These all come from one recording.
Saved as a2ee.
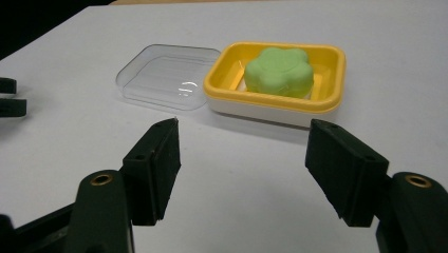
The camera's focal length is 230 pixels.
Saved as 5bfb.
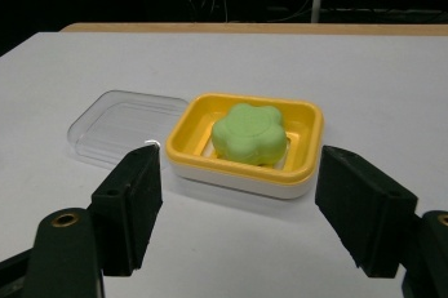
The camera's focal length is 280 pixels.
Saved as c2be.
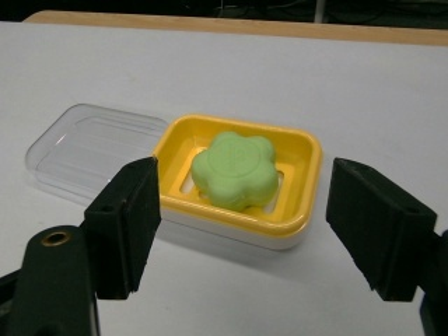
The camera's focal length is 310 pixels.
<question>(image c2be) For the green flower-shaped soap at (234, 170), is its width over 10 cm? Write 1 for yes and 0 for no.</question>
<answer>0</answer>
